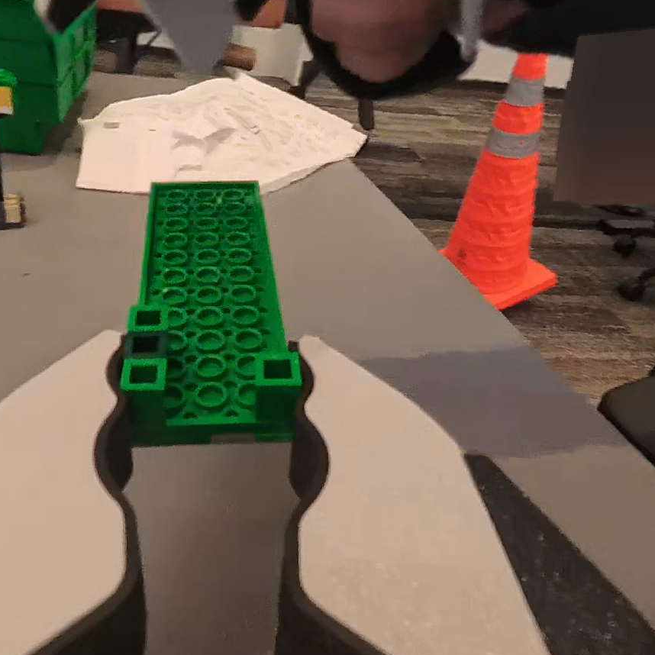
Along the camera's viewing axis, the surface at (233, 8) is 19.0 cm out.
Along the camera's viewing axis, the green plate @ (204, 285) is 14.1 cm out.
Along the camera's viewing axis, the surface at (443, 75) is 22.3 cm out.
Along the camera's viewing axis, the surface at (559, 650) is 7.0 cm out.
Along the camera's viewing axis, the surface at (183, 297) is 13.8 cm out.
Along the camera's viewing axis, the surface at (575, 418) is 31.1 cm out.
